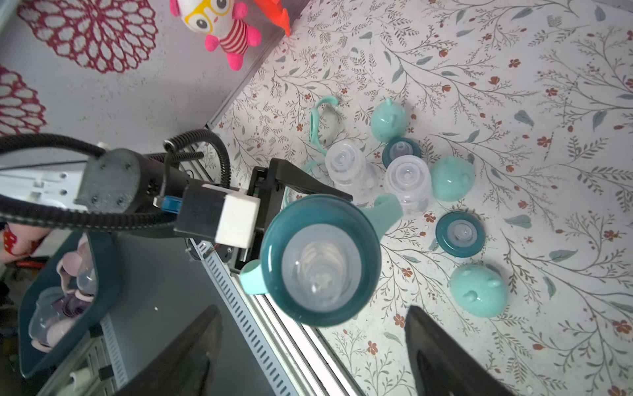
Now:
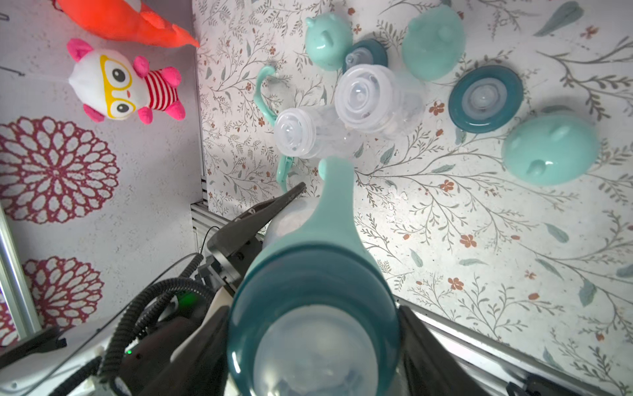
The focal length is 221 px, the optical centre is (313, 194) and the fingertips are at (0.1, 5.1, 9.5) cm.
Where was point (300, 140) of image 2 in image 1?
[346, 169]
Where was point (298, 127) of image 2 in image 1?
[350, 160]
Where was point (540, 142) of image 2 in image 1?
[480, 281]
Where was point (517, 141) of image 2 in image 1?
[467, 272]
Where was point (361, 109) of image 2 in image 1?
[403, 183]
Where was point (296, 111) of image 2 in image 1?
[355, 149]
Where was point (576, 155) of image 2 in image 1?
[493, 304]
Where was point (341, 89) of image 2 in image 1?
[400, 162]
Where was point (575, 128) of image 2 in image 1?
[501, 287]
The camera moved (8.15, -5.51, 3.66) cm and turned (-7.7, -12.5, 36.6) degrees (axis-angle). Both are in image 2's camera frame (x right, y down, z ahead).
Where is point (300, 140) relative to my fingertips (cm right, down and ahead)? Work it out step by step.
Match in image 1: (346, 169)
Lens distortion: small
Corrected for the turn = (346, 169) rotated by (7.7, 12.5, -36.6) degrees = (363, 106)
Shift in x = 363 - 300 = 63 px
Pixels from centre = 363 - 313 = 50 px
Depth = (focal length * move right - pixels from centre * move ahead) / shift = (221 * 8.15 - 50 * 3.66) / 63 = (1801.15 - 183) / 63 = 1618.15 / 63 = 25.7 cm
Right of the camera ≈ -1.5 cm
Down from the camera ≈ -5.8 cm
Offset = (right, down, depth) - fingertips = (-1.5, -5.8, 25.7) - (0.1, 5.1, 9.5) = (-1.6, -10.9, 16.2) cm
Between the fingers? no
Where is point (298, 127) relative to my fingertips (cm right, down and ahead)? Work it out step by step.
Match in image 1: (350, 160)
Lens distortion: small
Corrected for the turn = (350, 160) rotated by (7.7, 12.5, -36.6) degrees = (361, 95)
Shift in x = 361 - 298 = 63 px
Pixels from centre = 361 - 313 = 48 px
Depth = (focal length * move right - pixels from centre * move ahead) / shift = (221 * 8.15 - 48 * 3.66) / 63 = (1801.15 - 175.68) / 63 = 1625.47 / 63 = 25.8 cm
Right of the camera ≈ -1.8 cm
Down from the camera ≈ -7.2 cm
Offset = (right, down, depth) - fingertips = (-1.8, -7.2, 25.8) - (0.1, 5.1, 9.5) = (-1.9, -12.3, 16.3) cm
Between the fingers? no
